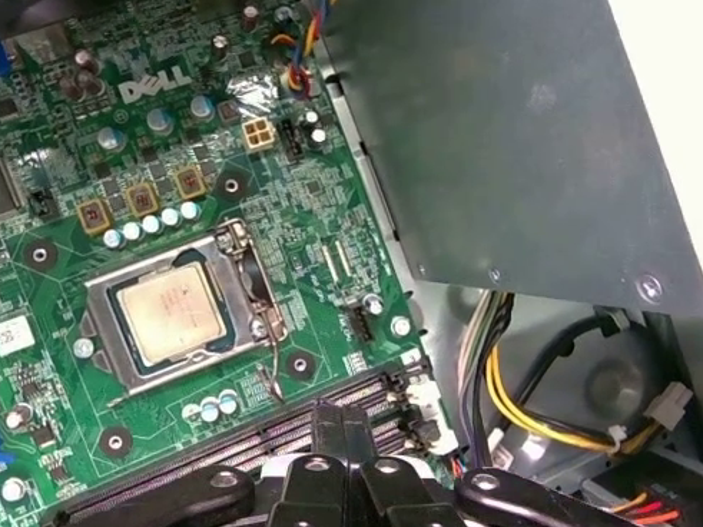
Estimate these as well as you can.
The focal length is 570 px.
- farther from viewpoint pixel (695, 232) vs pixel (262, 106): Pixel (262, 106)
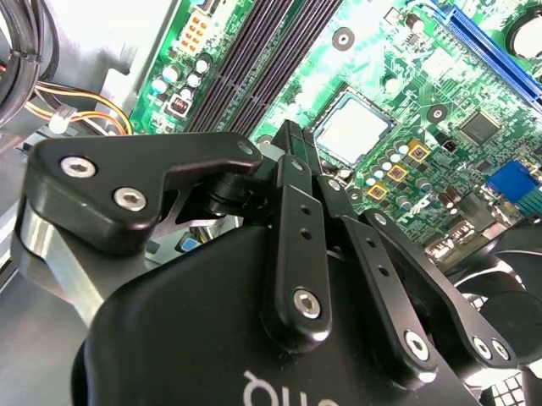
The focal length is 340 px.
- farther from viewpoint pixel (113, 277) vs pixel (87, 51): Pixel (87, 51)
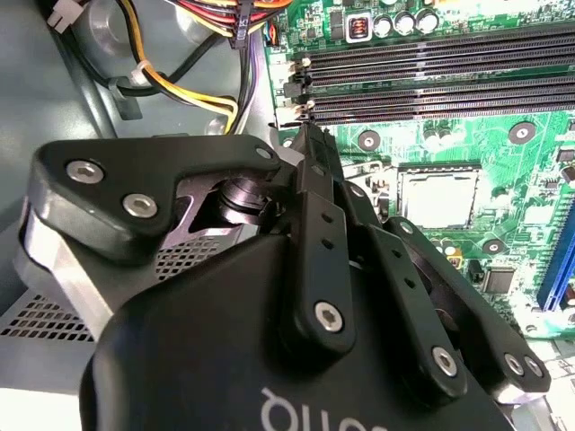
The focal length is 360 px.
- farther from viewpoint pixel (260, 329) vs pixel (274, 204): Pixel (274, 204)
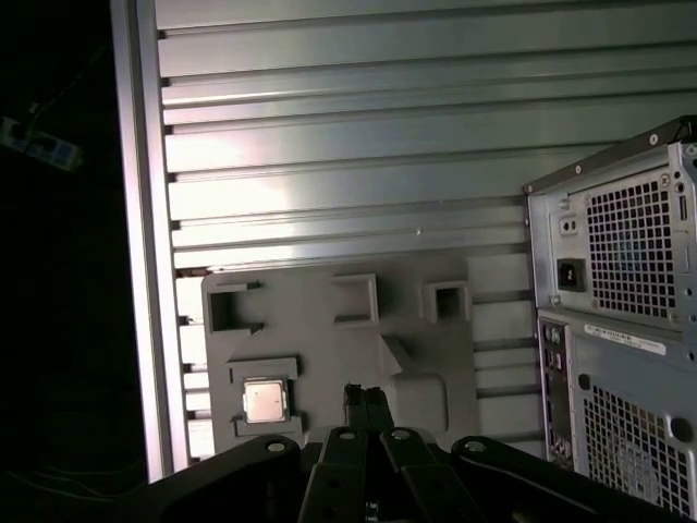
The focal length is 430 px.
- farther from viewpoint pixel (439, 386) vs pixel (113, 366): Pixel (113, 366)
